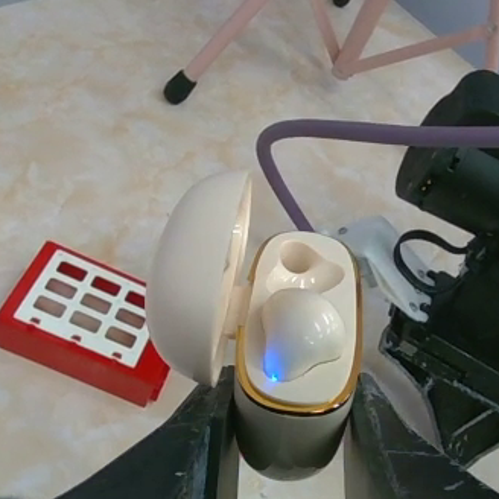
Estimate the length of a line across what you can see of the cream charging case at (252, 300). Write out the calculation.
True size ≈ 4.8 cm
Opposite edges: (176, 206), (346, 415)
Size in pixels = √((346 - 176)² + (415 - 206)²) = 269 px
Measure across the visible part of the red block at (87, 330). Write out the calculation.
True size ≈ 6.8 cm
Opposite edges: (69, 374), (113, 269)
Size in pixels = √((113 - 69)² + (374 - 269)²) = 114 px
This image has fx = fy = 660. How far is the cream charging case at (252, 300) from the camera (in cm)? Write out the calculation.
Distance = focal length × true size / size in pixels = 660 × 4.8 / 269 = 11.8 cm
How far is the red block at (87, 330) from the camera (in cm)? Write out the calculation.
Distance = focal length × true size / size in pixels = 660 × 6.8 / 114 = 39.4 cm
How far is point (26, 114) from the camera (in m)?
0.493
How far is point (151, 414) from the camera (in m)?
0.398
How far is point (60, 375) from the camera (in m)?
0.391
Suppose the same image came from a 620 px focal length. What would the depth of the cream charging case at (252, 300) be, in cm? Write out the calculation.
Distance = focal length × true size / size in pixels = 620 × 4.8 / 269 = 11.1 cm
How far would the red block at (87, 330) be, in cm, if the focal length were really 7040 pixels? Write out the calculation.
Distance = focal length × true size / size in pixels = 7040 × 6.8 / 114 = 419.9 cm
